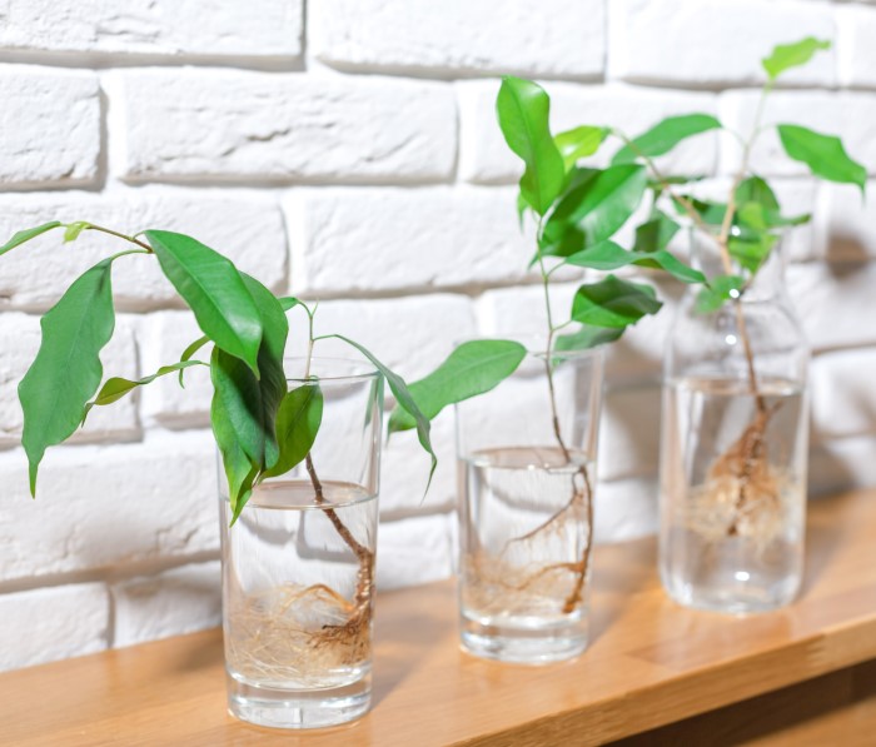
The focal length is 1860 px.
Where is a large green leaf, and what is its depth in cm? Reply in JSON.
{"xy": [66, 363], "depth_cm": 75.3}
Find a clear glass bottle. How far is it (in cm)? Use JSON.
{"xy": [735, 447], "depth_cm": 103.2}
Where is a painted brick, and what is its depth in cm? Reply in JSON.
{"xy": [283, 128], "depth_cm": 98.0}
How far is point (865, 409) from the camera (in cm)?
129.7
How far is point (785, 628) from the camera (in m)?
0.982
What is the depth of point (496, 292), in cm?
108.2
